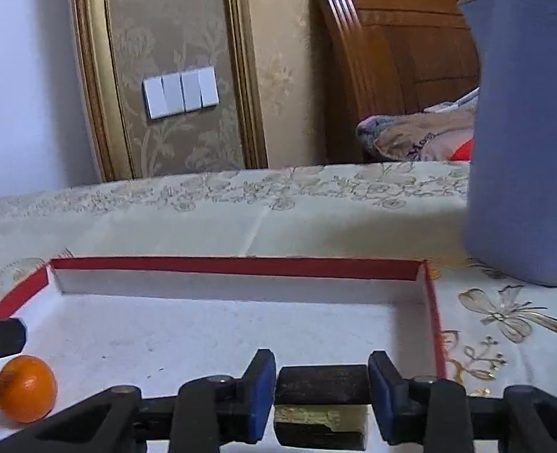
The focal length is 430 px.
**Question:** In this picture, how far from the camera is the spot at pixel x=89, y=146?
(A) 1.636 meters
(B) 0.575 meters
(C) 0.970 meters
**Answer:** C

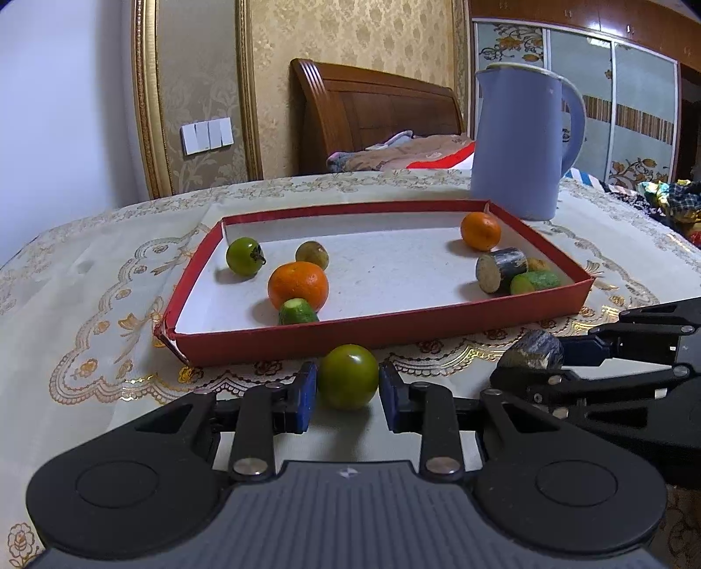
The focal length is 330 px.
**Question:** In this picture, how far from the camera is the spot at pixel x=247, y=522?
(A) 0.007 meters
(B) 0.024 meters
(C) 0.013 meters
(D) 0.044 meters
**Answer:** D

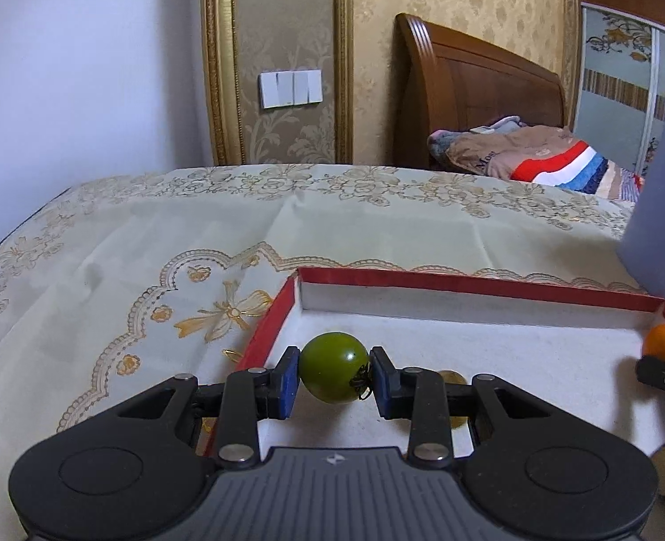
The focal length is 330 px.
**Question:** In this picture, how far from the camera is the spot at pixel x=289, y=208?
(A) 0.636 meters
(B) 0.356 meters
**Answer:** B

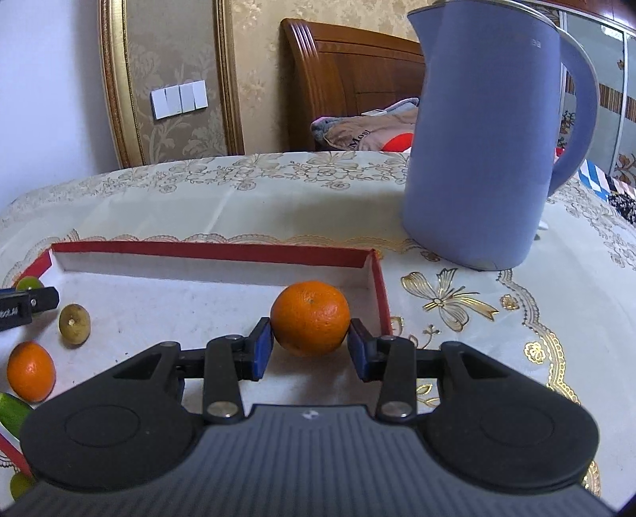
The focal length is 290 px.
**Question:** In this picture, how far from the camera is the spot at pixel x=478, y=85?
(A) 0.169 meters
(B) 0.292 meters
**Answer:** A

